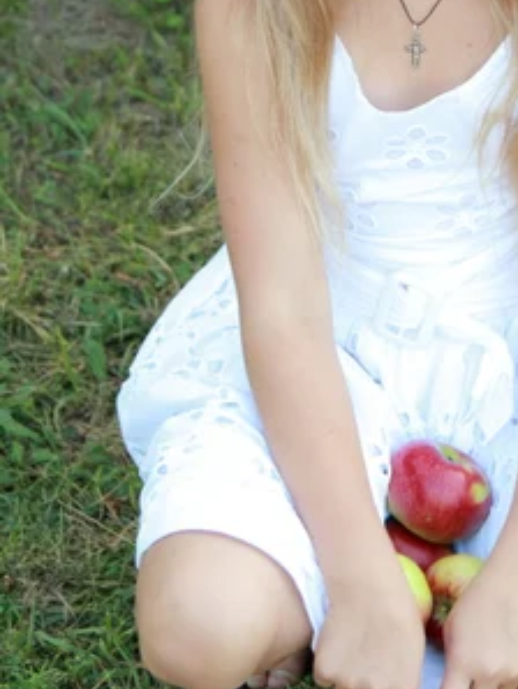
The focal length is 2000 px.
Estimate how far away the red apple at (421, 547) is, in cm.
214.6
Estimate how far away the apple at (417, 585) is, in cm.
204.7
